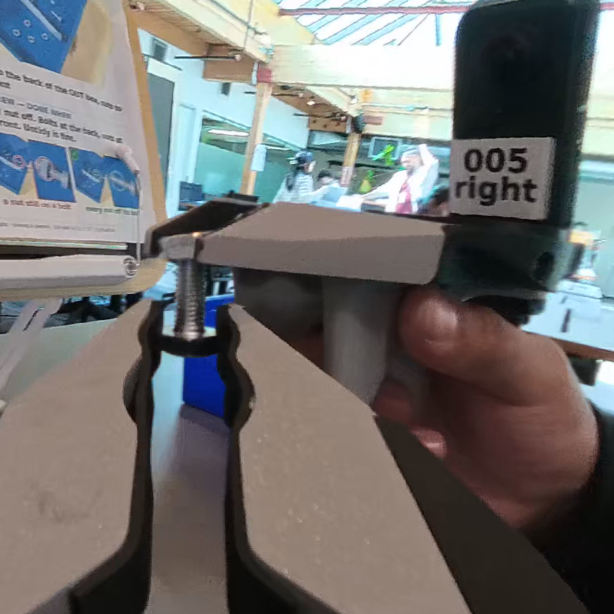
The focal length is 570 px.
Input: How far is the surface at 573,546 away from the surface at 313,502?
A) 39.6 centimeters
B) 20.6 centimeters
Output: B)
Input: How far is the surface at 263,500 from where the picture was taken?
A) 20.3 centimeters
B) 12.5 centimeters
C) 33.0 centimeters
D) 7.7 centimeters
Output: D)
Input: How far from the camera would you say the surface at 126,612 is?
A) 59.0 centimeters
B) 14.0 centimeters
C) 6.8 centimeters
D) 28.7 centimeters
Output: C)
